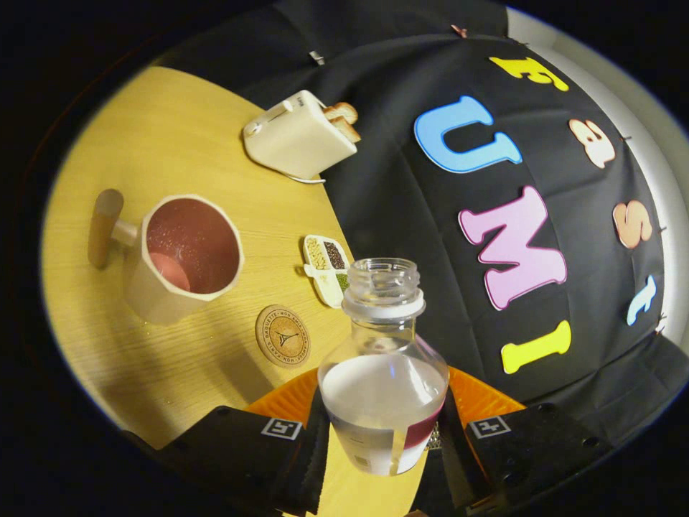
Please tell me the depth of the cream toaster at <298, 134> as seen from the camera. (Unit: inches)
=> 13.2
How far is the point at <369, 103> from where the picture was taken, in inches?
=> 24.9
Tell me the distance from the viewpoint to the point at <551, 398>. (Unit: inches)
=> 19.5
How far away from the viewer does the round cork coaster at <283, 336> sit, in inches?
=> 10.2
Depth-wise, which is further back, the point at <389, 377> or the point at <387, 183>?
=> point at <387, 183>
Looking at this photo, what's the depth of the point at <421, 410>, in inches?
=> 2.8
